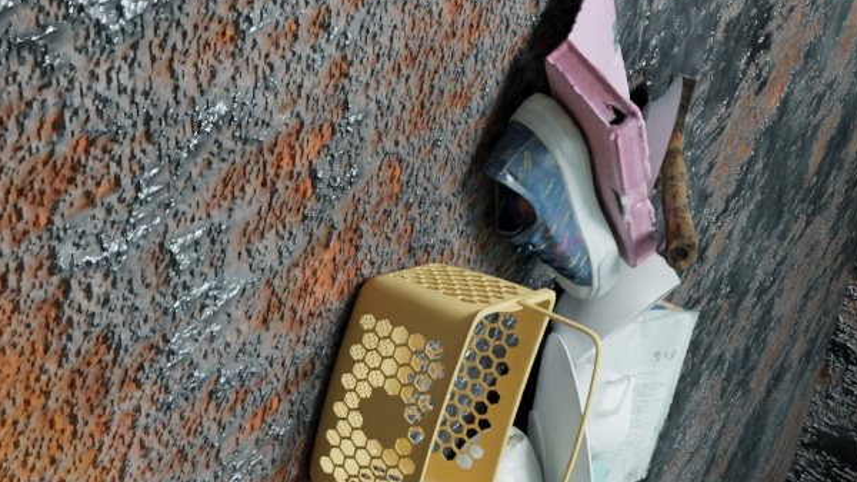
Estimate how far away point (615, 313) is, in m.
1.223
